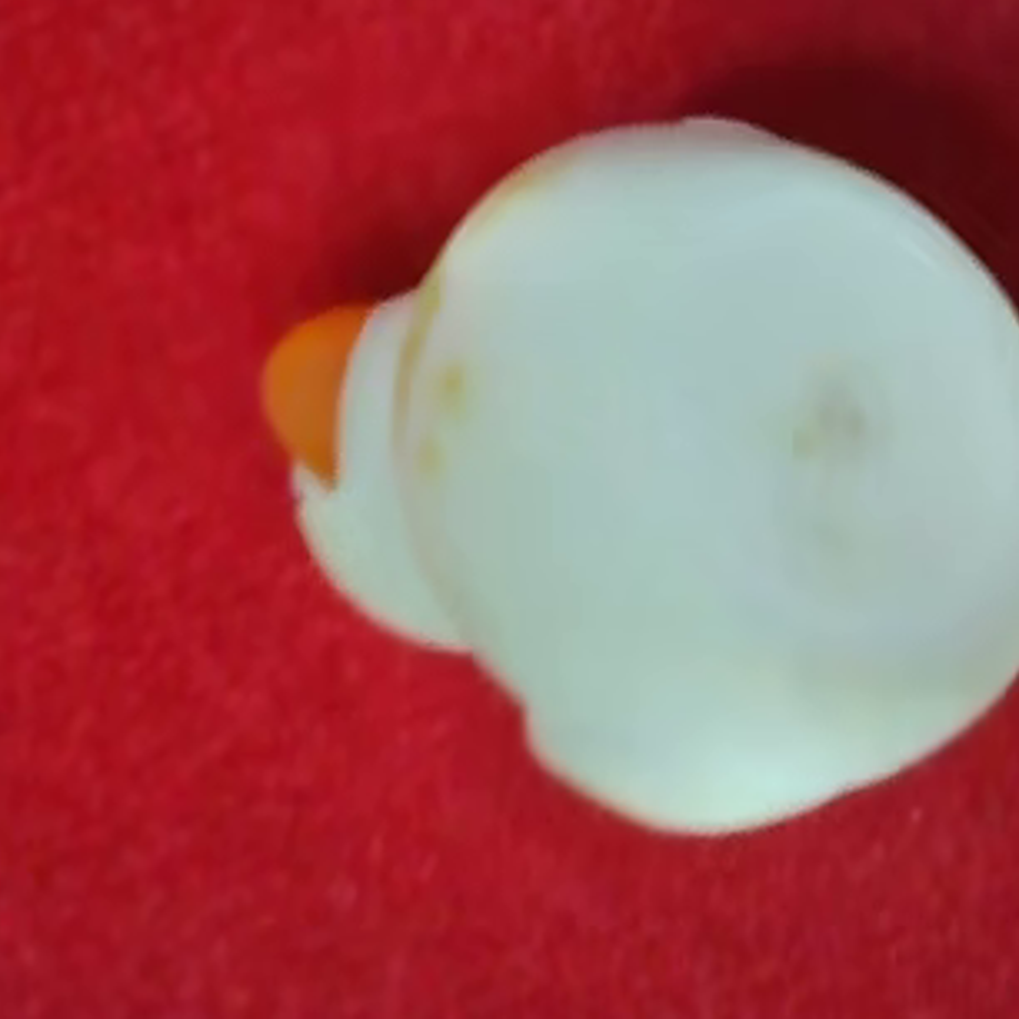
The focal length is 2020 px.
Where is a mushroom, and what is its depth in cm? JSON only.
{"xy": [724, 474], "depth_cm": 11.9}
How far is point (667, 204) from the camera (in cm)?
12.3
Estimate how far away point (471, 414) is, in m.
0.121
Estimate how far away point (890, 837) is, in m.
0.167
